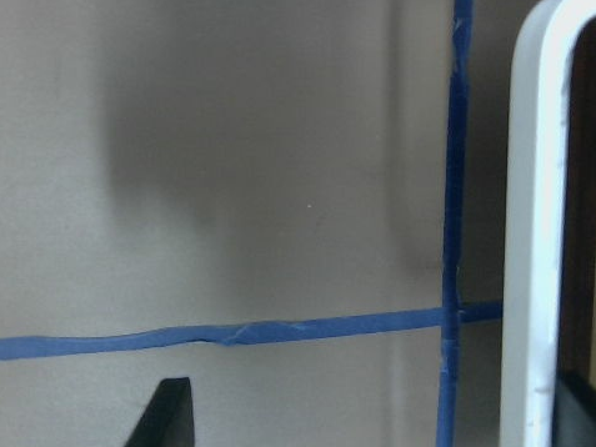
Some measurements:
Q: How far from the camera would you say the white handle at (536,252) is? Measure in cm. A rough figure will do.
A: 15 cm
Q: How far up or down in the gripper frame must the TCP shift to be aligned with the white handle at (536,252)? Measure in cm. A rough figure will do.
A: up: 4 cm
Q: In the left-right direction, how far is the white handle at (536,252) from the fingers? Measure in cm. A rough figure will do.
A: right: 5 cm
